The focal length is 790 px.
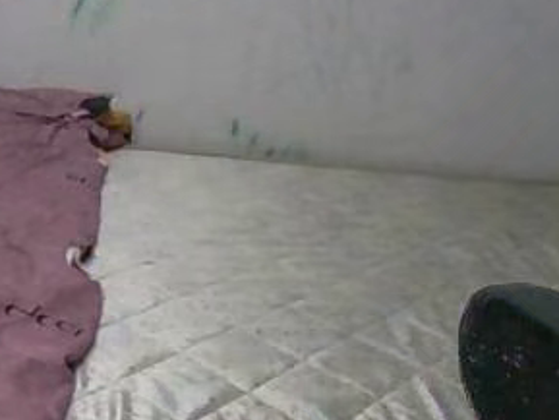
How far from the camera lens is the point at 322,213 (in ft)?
4.16

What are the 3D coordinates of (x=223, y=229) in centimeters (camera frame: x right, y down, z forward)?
(-8.3, 2.8, 114.7)

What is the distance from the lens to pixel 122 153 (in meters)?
1.40

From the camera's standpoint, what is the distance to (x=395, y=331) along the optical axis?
939 millimetres

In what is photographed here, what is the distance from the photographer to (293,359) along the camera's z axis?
33.29 inches

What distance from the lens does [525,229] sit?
4.367ft

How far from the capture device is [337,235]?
1190mm

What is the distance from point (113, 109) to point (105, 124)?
3.5 cm

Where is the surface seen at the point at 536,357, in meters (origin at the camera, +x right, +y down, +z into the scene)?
(0.028, 0.016, 0.089)

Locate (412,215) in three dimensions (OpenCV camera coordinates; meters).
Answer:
(0.211, 0.011, 1.317)

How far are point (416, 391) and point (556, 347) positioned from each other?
771 millimetres

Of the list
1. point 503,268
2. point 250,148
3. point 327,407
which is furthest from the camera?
point 250,148

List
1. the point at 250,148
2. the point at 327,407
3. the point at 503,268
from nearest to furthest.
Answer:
the point at 327,407 < the point at 503,268 < the point at 250,148

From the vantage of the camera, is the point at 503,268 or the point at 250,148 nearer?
the point at 503,268

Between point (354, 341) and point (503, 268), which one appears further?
point (503, 268)

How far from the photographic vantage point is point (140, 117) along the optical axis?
143.2cm

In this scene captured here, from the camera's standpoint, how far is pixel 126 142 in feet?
4.65

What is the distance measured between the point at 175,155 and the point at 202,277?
1.581 feet

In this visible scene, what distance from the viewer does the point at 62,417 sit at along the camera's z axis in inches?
26.64

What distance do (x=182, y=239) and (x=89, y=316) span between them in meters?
0.27

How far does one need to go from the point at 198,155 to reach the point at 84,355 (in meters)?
0.72

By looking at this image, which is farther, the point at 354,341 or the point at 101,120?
the point at 101,120

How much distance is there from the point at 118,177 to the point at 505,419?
4.009ft
